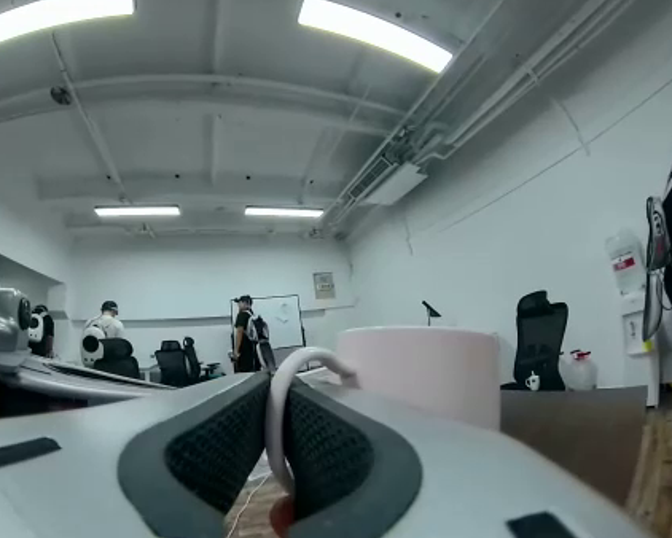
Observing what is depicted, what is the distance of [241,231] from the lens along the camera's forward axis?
14.557 feet

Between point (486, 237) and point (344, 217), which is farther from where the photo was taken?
point (344, 217)

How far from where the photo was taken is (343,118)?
2.562m

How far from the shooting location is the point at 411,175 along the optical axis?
3137mm

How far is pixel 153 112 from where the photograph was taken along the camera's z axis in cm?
185.3

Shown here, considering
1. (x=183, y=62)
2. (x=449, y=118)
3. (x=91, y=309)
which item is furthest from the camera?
(x=91, y=309)

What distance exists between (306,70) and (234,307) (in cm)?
348.1

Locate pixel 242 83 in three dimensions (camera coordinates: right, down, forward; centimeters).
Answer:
(-81.4, -180.1, 183.9)

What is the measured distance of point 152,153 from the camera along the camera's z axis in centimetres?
236.6

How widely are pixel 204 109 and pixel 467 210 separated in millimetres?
3231

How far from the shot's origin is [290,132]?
278.2 centimetres

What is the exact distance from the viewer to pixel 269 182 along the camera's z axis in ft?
11.828

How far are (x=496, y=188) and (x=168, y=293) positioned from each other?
199.32 inches

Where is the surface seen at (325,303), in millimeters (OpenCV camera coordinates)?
(-199, 695, 4876)

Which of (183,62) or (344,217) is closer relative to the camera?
(183,62)

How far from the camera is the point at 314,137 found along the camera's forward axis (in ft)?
9.692

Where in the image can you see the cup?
(421,373)

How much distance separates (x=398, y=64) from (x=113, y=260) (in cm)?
523.3
